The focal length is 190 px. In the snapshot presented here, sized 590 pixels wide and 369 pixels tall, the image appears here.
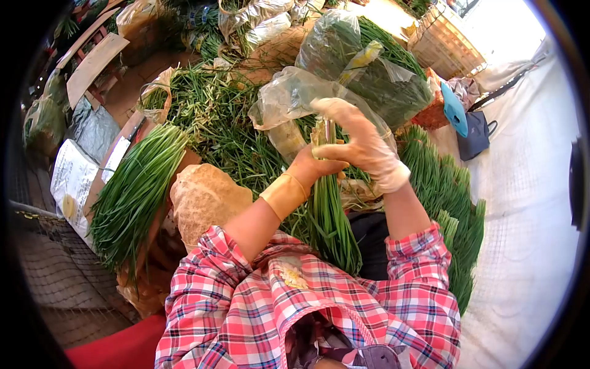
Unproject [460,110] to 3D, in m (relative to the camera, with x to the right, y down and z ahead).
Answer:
(1.110, -0.499, 0.843)

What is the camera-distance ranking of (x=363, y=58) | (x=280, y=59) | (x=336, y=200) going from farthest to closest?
1. (x=280, y=59)
2. (x=363, y=58)
3. (x=336, y=200)

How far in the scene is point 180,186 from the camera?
34.8 cm

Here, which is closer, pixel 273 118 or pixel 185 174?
pixel 185 174

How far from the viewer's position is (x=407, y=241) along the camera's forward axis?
24.8 cm

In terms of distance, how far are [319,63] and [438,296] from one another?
30.60 inches

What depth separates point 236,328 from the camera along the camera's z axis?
0.143 metres

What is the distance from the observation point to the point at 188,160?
0.470m

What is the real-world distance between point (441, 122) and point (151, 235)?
1.699 meters

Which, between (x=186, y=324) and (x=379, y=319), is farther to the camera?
(x=379, y=319)

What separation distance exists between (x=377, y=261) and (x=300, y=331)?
1.054 ft

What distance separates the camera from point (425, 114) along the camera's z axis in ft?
3.330

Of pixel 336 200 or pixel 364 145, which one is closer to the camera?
pixel 364 145

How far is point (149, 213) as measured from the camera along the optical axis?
0.396m

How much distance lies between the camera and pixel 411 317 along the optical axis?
165mm

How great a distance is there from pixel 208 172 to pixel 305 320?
1.160ft

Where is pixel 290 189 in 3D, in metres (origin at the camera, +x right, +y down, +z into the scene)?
(-0.009, 0.009, 0.287)

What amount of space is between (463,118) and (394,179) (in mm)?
1219

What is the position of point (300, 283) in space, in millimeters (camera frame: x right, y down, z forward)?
(4, 138, 234)

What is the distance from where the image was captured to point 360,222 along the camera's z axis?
1.871 ft

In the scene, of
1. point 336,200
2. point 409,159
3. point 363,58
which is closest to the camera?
point 336,200

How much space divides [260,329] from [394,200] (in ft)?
0.822

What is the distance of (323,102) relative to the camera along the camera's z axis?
0.278 meters
